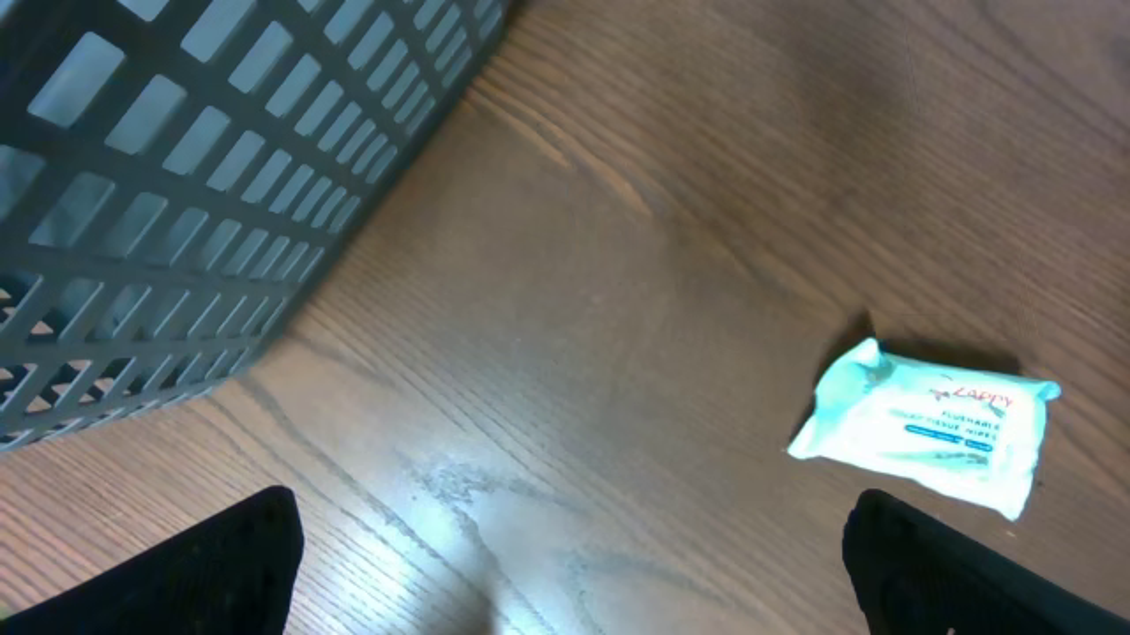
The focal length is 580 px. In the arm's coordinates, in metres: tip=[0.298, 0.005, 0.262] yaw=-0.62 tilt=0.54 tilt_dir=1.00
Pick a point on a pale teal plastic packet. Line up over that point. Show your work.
Pale teal plastic packet: pixel (936, 424)
Going straight down, the gripper lands at: (579, 407)
Gap right in the picture ≈ 0.209 m
Gap up in the picture ≈ -0.005 m
Picture right, in the arm's axes = (cos(yaw), sin(yaw)) = (cos(-0.62), sin(-0.62)) = (0.814, -0.581)
Picture up, in the arm's axes = (-sin(yaw), cos(yaw)) = (0.581, 0.814)
Move = gap right × picture right + gap up × picture up = 0.209 × (0.814, -0.581) + (-0.005) × (0.581, 0.814) = (0.167, -0.125) m
New position = tip + move = (0.298, 0.005) + (0.167, -0.125) = (0.465, -0.120) m
Length of the move = √(0.167² + (-0.125)²) = 0.209 m
Lined up before moving (within 0.02 m)? 0.209 ≥ 0.02, so no
